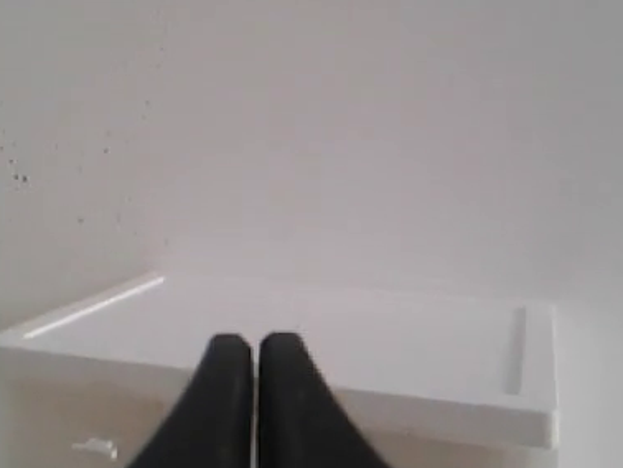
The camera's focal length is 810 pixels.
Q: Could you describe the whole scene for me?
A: A white, flat surface with raised strips along its left and right sides stands in front of a plain pale wall. A few small dark specks dot the wall on the left, and a small pale piece sticks out below the surface at the lower left. Two dark gripper fingers reach up from the bottom of the view, close together.
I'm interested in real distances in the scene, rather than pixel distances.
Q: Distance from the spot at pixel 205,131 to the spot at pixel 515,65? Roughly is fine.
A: 28 centimetres
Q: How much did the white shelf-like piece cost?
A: Can't tell from a photo.
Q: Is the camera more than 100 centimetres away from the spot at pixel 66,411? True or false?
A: false
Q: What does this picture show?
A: It shows a white, shelf-like or tray-like surface with raised side edges against a pale wall, with dark gripper fingers at the bottom of the view.
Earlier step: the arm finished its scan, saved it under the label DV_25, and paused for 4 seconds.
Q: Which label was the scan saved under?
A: The scan was saved under the label DV_25.
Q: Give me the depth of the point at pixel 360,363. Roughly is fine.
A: 52 centimetres
